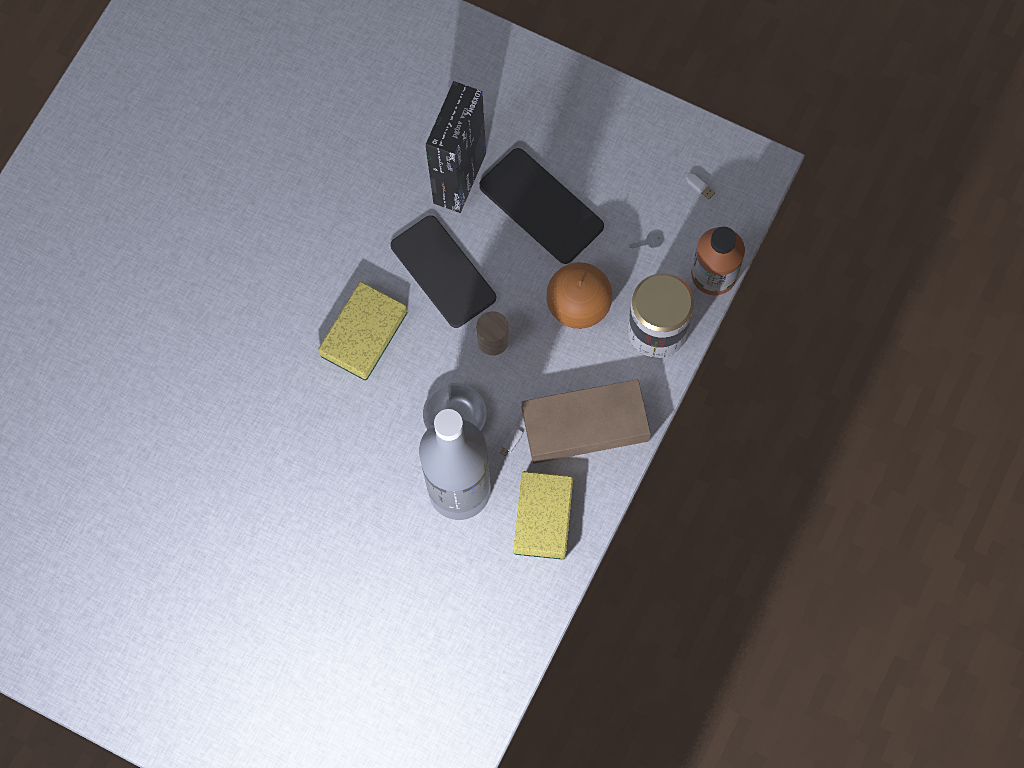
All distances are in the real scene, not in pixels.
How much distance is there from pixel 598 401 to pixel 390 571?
324 millimetres

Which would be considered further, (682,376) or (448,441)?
(682,376)

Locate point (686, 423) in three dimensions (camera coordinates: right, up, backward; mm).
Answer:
(298, -67, -3055)

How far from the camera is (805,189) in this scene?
3.18 metres

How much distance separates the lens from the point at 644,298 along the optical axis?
2.13 m

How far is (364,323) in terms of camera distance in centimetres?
221.2

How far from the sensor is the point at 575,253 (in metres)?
2.26

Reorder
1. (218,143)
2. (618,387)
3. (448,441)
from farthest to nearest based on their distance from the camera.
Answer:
(218,143)
(618,387)
(448,441)

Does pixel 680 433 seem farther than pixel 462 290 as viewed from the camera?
Yes

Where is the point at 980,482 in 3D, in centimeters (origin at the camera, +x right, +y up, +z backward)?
(79.0, -16.6, -302.0)

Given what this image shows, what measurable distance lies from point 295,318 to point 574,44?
47.92 inches

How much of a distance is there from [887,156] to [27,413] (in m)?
1.66

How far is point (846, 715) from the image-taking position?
9.545ft

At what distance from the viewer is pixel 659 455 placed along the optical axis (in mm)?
3040

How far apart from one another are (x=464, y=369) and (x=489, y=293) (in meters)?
0.10

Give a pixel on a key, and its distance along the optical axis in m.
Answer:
(649, 241), 2.266 m

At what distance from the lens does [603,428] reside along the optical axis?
84.97 inches

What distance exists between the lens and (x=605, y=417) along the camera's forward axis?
85.13 inches
